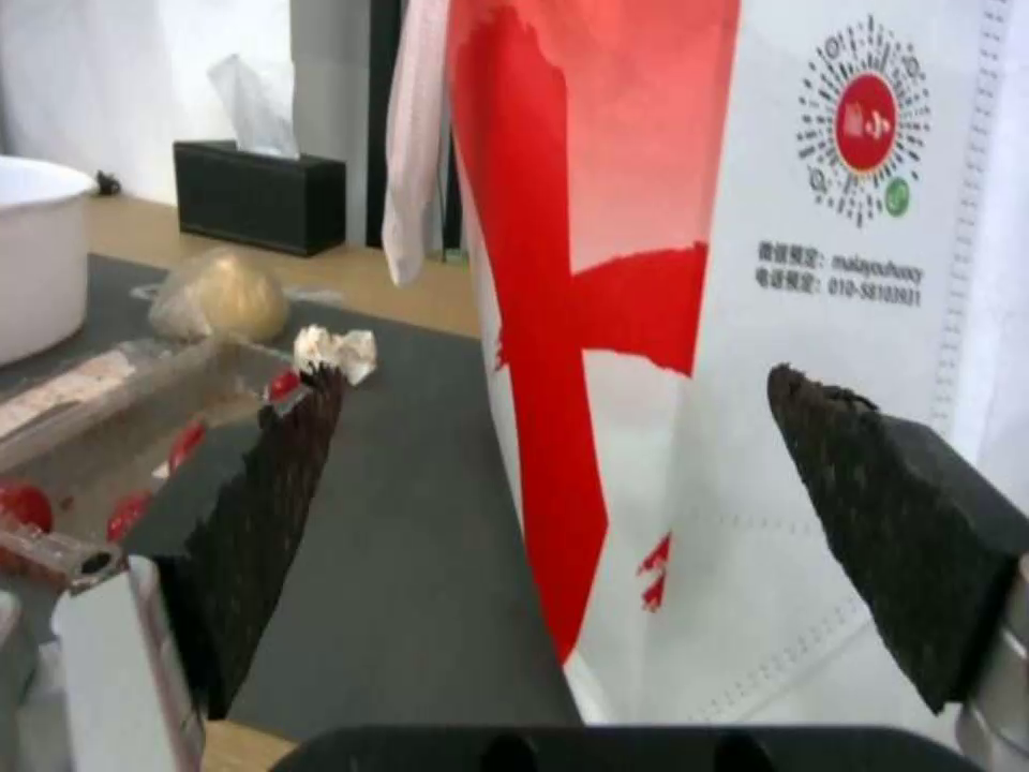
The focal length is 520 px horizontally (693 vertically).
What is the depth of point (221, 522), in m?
0.081
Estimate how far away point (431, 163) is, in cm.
22.1
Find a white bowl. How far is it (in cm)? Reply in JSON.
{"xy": [44, 248], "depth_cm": 40.2}
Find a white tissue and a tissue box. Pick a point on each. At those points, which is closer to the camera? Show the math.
White tissue: at (352, 352), depth ≈ 45.2 cm
Tissue box: at (284, 205), depth ≈ 73.0 cm
Depths: 45.2 < 73.0
Answer: white tissue
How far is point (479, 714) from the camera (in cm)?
24.0
